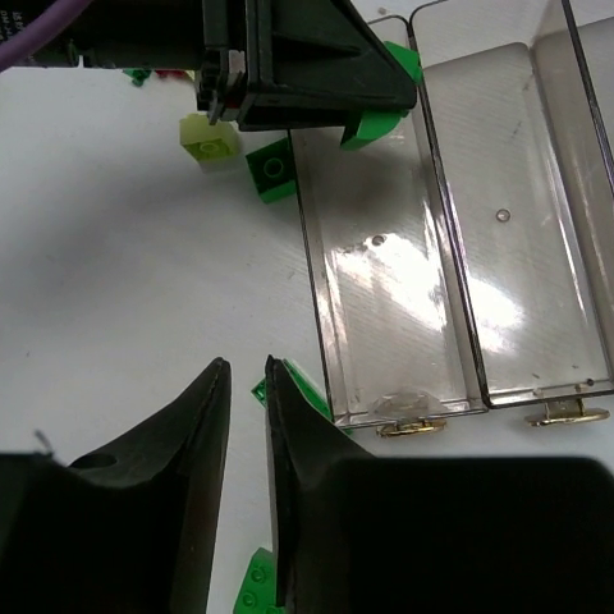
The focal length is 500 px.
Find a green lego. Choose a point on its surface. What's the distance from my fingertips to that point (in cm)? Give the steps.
Where the fingertips would meet: pixel (247, 370), depth ≈ 14.9 cm
Green lego: pixel (273, 169), depth ≈ 34.0 cm
Ahead = object depth − fingertip depth = 34.0 − 14.9 = 19.1 cm
Right of the fingertips ≈ 0.9 cm
Down from the fingertips ≈ -11.5 cm
Straight-line distance = √(ahead² + right² + down²) = √(19.1² + 0.9² + (-11.5)²) = 22.3 cm
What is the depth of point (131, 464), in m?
0.073
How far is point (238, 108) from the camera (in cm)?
23.3
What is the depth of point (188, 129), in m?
0.344
